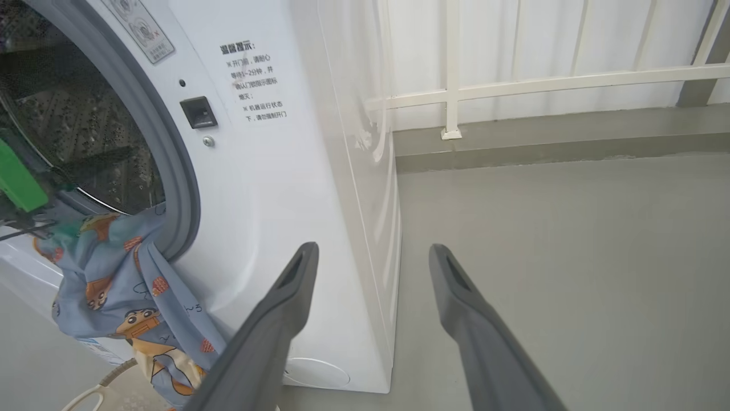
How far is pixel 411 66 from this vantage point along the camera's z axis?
87.0 centimetres

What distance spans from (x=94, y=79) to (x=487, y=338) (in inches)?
28.10

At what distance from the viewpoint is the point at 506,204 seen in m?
0.77

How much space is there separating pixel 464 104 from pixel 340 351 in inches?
36.29

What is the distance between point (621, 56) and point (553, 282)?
0.74 m

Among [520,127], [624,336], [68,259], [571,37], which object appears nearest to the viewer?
[68,259]

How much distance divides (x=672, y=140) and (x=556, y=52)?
0.43 metres

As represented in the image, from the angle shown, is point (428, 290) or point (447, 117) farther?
point (447, 117)

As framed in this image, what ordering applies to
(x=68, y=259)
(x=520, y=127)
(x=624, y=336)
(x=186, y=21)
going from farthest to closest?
(x=520, y=127), (x=624, y=336), (x=68, y=259), (x=186, y=21)

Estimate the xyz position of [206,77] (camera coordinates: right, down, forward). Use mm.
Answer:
(-110, -87, 188)

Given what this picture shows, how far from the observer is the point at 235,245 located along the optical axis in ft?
0.93

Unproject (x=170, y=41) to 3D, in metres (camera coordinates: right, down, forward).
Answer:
(-0.129, -0.107, 0.177)

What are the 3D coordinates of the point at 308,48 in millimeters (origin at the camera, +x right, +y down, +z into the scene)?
(-35, -93, 165)

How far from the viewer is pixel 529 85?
85.4 cm

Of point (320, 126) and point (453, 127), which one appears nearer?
point (320, 126)

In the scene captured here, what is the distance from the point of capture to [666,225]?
59.6 centimetres

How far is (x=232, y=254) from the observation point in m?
0.29

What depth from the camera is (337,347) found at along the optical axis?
0.34m

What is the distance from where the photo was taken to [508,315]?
503mm

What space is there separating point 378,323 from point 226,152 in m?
0.26

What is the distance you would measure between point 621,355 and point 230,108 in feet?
2.00

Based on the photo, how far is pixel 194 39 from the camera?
0.514 feet
